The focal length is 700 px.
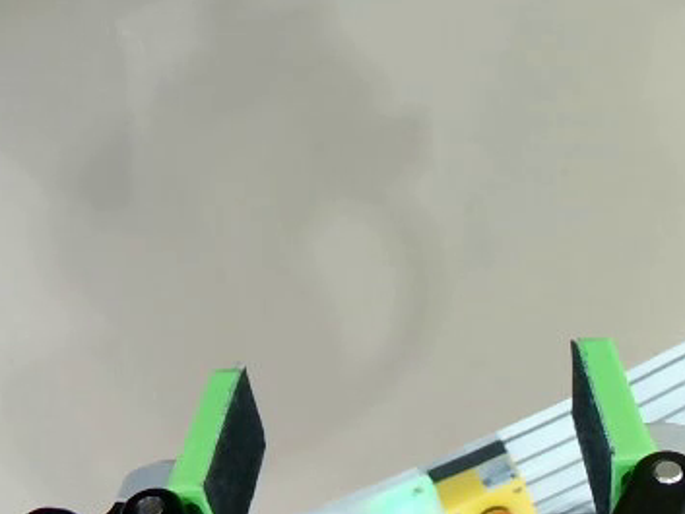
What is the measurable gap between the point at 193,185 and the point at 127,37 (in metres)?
0.09

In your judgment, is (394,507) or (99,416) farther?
(394,507)

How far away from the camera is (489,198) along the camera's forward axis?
39.2cm

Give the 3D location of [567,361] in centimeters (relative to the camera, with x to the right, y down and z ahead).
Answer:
(14.3, 6.9, 43.5)

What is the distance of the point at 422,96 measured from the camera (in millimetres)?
368

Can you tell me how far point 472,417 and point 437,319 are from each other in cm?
7.8

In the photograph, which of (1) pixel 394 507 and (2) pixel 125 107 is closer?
(2) pixel 125 107

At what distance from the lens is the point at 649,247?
416mm

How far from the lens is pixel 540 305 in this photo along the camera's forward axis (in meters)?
0.42

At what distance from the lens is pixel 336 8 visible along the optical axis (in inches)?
13.68

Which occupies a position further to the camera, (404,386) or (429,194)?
(404,386)

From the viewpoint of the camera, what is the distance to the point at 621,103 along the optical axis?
0.38 m

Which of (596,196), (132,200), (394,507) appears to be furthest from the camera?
(394,507)

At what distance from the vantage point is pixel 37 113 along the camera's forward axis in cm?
34.8

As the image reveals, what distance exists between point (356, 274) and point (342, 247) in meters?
0.02

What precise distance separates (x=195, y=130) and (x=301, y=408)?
0.582 feet

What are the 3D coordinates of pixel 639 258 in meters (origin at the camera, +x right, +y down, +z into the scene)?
(0.186, 0.004, 0.418)

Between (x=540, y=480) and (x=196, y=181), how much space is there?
0.46m

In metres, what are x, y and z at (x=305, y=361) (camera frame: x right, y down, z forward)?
(-0.022, 0.062, 0.413)

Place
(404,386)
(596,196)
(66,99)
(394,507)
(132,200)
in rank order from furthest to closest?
(394,507) > (404,386) > (596,196) > (132,200) > (66,99)

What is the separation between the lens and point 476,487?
1.896ft

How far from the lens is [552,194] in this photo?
15.60 inches

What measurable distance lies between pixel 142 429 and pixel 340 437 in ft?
0.40
